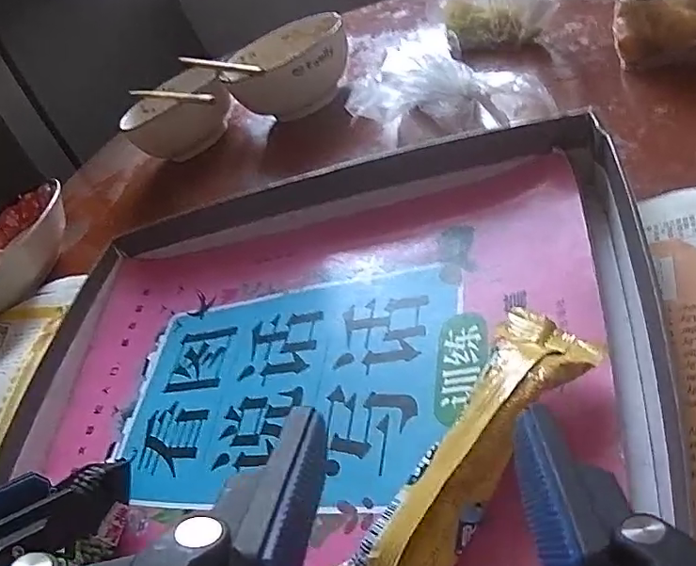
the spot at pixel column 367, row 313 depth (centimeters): 25.5
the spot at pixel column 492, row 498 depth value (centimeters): 16.3
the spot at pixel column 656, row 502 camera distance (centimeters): 14.1
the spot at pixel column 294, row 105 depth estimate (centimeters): 46.0
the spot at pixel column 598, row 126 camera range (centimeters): 22.9
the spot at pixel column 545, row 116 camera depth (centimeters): 27.3
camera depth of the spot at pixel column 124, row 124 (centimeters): 51.2
